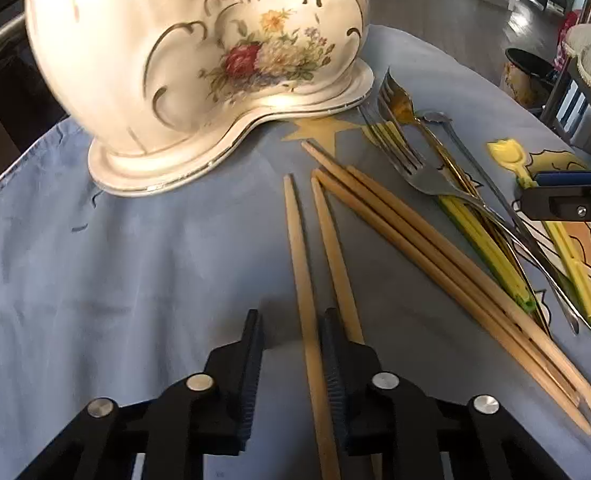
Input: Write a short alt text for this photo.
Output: Gripper above wooden sticks and utensils on blue cloth
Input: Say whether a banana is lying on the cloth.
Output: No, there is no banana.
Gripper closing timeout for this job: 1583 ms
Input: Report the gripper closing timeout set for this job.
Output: 1583 ms
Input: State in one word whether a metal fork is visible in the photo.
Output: Yes
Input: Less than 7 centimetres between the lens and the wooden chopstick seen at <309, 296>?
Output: Nope.
